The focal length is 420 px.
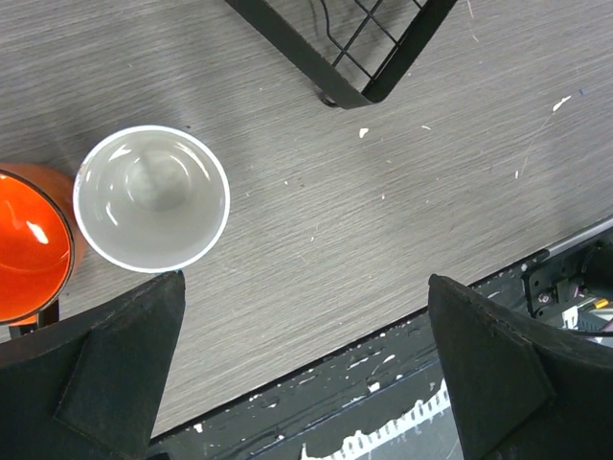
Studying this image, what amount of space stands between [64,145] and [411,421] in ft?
1.41

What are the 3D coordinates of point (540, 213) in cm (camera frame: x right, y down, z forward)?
(26.1, -1.9, 45.5)

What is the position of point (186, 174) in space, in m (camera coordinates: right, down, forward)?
(-0.093, -0.043, 0.322)

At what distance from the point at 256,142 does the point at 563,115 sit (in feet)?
1.10

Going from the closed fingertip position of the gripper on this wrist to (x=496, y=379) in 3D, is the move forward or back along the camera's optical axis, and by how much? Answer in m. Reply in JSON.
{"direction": "back", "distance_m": 0.056}

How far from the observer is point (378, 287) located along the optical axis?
0.41 meters

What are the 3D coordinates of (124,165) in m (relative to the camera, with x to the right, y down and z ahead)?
(-0.133, -0.047, 0.304)

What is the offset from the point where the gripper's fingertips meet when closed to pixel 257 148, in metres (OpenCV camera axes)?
(-0.040, -0.086, 0.194)

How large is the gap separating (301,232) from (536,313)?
30.4 centimetres

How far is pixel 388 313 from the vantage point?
419mm

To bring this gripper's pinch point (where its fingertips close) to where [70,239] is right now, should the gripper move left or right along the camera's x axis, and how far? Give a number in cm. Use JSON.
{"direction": "left", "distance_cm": 13.3}

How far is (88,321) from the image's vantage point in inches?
3.75

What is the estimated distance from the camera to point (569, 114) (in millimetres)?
439

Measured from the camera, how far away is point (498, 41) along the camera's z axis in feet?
1.29

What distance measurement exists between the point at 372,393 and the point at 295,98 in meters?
0.30

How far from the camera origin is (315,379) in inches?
15.98

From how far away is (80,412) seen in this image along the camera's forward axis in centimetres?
8.3

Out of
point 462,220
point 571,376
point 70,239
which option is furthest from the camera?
point 462,220

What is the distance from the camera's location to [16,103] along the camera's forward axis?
0.935ft

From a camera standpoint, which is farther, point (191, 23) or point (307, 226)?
point (307, 226)

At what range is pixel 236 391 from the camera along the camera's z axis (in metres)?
0.38

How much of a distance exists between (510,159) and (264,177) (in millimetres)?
260

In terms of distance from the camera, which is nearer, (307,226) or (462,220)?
(307,226)

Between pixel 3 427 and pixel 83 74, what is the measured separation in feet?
0.96

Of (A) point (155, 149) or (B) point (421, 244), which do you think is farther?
(B) point (421, 244)

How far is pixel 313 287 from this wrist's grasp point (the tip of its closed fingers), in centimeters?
23.9

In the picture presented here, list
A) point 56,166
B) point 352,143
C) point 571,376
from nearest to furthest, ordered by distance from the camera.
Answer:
point 571,376 → point 56,166 → point 352,143
